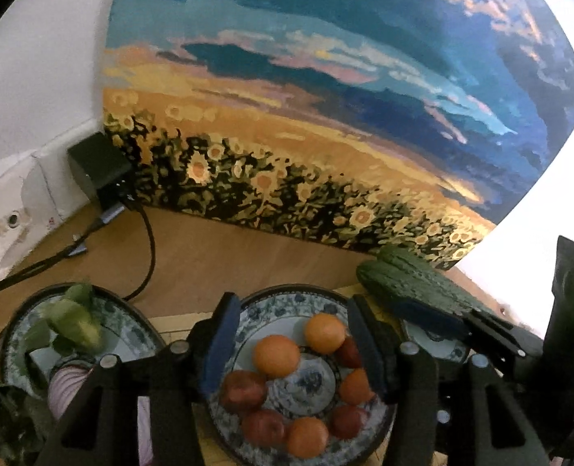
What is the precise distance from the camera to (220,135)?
191 mm

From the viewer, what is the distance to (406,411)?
48 mm

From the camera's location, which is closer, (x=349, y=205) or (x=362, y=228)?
(x=349, y=205)

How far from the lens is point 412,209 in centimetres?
25.4

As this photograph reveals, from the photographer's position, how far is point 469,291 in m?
0.35

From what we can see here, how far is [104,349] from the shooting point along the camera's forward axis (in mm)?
140

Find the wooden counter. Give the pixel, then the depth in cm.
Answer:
(229, 258), 24.7 cm

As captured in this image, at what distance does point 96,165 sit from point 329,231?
24.5cm

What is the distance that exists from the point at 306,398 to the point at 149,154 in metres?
0.26

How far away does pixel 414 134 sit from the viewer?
7.31 inches

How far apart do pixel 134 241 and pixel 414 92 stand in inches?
11.32

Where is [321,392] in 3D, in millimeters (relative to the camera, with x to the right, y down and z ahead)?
(29, 136, 181)

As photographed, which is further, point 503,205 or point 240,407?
point 503,205

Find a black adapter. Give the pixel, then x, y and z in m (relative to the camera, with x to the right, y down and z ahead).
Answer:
[98,168], at (-0.151, -0.052, 0.153)

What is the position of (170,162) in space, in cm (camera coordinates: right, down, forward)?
(-10.9, -6.5, 20.8)

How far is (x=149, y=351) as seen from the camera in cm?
15.1

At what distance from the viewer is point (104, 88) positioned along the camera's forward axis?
0.14m

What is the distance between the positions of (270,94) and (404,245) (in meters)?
0.25

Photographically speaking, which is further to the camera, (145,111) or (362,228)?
(362,228)
